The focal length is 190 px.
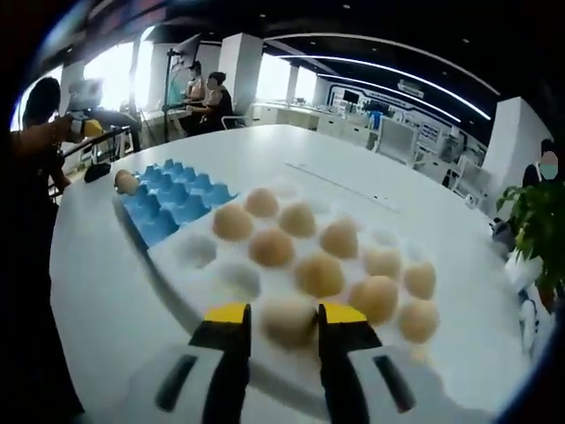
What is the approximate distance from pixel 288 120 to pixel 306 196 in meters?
3.41

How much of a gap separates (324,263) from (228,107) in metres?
2.29

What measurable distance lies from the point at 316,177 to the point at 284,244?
0.28 m

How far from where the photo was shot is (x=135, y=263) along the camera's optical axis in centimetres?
16.2

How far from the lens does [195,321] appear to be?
0.438ft

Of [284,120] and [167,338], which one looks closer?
[167,338]

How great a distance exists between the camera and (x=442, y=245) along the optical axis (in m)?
0.27

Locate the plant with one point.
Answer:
(538, 221)

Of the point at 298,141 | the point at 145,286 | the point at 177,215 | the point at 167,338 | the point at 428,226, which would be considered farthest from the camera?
the point at 298,141

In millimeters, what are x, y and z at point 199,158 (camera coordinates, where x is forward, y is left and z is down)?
(432, 223, -156)

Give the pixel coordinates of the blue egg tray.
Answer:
(172,201)

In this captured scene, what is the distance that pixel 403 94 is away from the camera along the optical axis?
455.8 cm

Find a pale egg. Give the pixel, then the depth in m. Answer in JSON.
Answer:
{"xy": [288, 318], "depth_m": 0.117}

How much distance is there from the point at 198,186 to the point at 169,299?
18.5 cm

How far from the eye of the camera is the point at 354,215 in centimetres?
24.8

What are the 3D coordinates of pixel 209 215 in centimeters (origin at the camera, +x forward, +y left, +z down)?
(20.4, 8.8, -0.4)

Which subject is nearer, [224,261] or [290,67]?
[224,261]

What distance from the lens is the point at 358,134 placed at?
2.24 meters

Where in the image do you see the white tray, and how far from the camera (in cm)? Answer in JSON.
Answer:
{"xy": [190, 256], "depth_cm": 15.4}

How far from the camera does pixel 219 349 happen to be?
0.198 ft

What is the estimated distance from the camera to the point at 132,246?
18.0 cm
